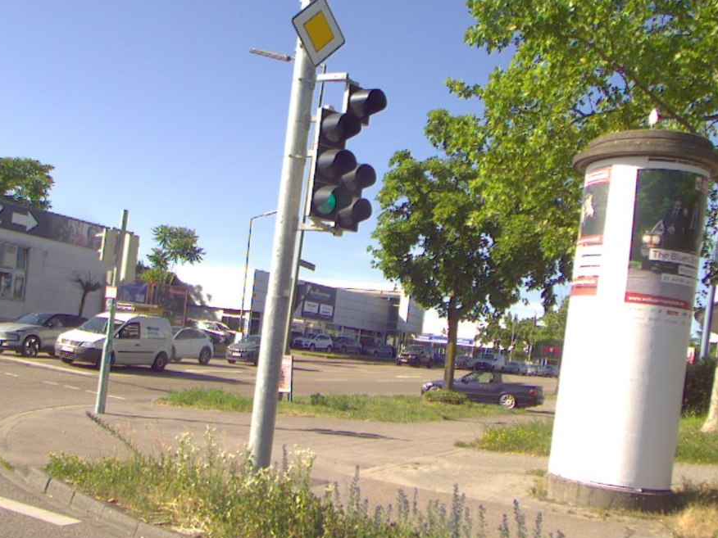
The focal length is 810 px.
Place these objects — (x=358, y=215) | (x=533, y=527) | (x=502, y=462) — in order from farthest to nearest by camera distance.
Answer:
(x=502, y=462), (x=533, y=527), (x=358, y=215)

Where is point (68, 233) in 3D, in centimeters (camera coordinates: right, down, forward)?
(-1609, -189, 4388)

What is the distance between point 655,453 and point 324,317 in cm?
6443

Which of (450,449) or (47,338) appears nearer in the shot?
(450,449)

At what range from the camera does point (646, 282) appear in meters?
9.34

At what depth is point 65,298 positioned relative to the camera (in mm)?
44001

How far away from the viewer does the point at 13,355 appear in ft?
86.7

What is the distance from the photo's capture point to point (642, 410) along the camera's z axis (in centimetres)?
919

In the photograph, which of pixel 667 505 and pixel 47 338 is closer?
pixel 667 505

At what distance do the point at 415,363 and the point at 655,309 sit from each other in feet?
191

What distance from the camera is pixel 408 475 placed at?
10.3 meters

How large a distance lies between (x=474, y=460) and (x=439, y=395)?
1359cm

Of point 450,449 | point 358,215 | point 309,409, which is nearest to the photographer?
point 358,215

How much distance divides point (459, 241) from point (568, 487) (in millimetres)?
16304

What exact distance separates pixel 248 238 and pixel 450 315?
26.9 metres

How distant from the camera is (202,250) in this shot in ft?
171

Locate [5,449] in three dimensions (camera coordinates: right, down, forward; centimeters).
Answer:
(-412, 201, 894)

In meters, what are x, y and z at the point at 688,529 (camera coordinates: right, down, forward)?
(3.34, 2.56, 8.38)

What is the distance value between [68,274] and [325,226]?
40.9 meters

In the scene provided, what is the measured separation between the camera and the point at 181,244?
51.2 metres

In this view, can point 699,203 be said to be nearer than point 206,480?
No

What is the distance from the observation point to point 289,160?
262 inches

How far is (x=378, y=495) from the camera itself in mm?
8620
